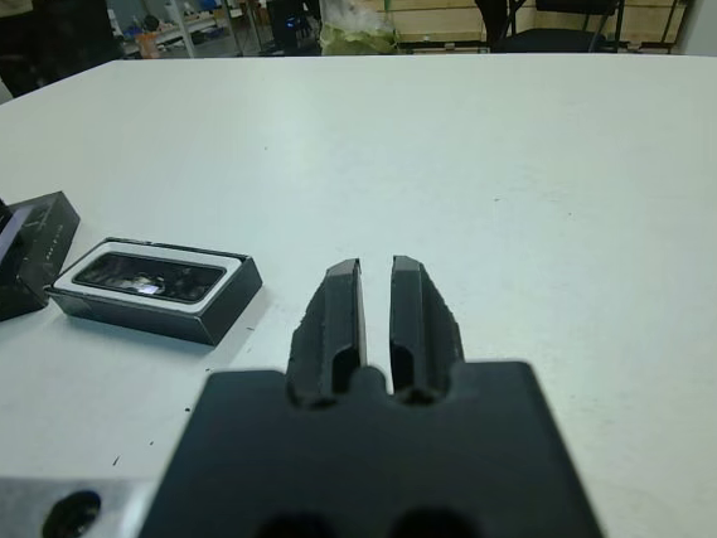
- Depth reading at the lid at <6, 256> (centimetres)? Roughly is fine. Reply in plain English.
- Close to 24cm.
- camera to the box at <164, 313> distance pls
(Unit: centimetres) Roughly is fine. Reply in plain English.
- I'd estimate 19cm.
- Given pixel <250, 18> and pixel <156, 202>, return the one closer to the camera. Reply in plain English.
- Should be pixel <156, 202>.
